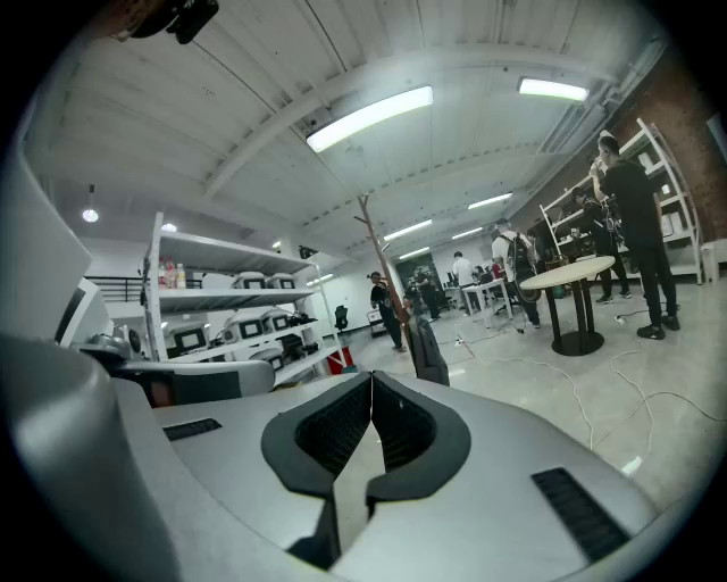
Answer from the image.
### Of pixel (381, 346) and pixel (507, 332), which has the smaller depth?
pixel (507, 332)

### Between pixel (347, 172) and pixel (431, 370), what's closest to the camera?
pixel (431, 370)

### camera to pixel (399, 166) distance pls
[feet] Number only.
7.4

